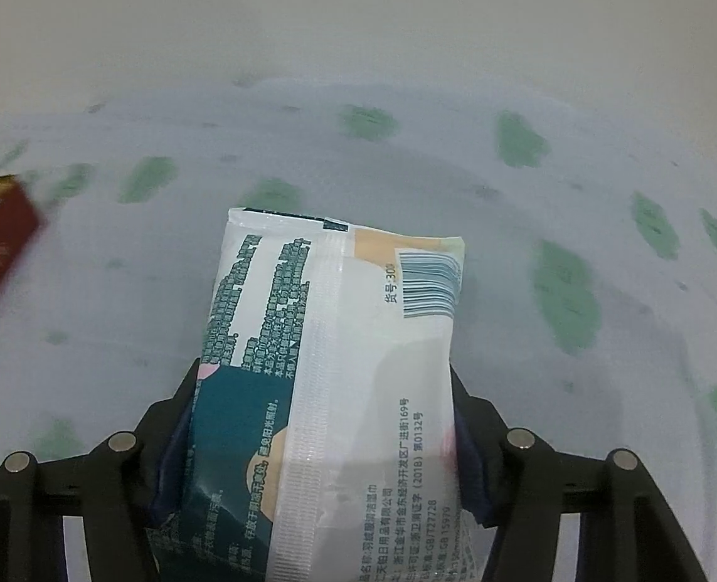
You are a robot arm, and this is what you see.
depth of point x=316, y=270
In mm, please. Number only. 119
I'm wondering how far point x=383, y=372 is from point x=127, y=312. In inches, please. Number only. 6.3
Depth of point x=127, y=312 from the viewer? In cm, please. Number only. 18.8
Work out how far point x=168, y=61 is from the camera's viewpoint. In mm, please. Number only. 332
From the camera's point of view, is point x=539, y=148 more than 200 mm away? yes
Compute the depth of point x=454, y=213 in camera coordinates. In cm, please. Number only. 23.2
